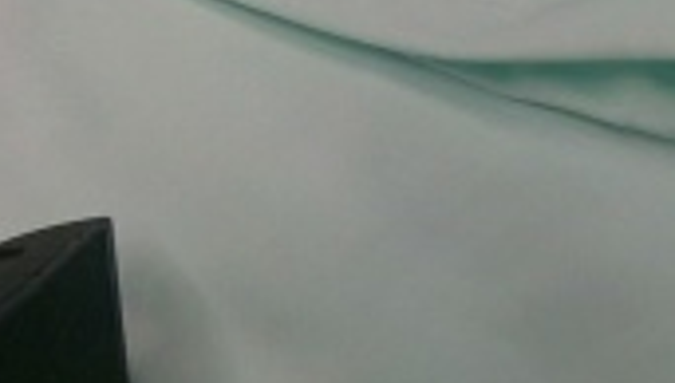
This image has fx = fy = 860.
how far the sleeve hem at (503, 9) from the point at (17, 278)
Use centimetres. 5.8
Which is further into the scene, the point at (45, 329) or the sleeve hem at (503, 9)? sleeve hem at (503, 9)
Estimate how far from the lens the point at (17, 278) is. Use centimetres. 7.2
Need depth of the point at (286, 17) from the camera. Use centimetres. 10.3
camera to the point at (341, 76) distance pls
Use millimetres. 99
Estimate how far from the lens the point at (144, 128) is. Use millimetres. 101
